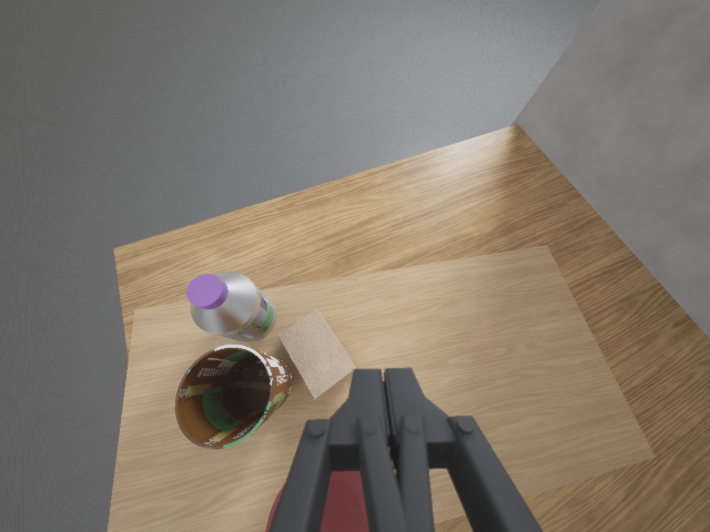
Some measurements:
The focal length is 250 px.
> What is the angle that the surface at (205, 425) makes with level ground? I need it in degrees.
88°
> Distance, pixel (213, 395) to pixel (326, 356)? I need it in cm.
12.1cm
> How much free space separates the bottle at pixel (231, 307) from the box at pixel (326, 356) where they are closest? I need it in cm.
1.9cm
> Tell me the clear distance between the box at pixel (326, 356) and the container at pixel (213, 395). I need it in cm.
1.0cm
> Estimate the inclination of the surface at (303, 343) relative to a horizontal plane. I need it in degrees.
0°
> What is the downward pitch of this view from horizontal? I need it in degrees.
68°
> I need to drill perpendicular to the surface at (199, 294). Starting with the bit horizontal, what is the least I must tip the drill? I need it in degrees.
90°
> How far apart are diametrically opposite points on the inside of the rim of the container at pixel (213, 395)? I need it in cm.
7.0cm
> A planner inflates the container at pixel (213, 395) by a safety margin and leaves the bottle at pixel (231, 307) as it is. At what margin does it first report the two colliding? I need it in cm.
1.8cm
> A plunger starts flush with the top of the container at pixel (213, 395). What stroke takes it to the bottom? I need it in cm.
12.5cm
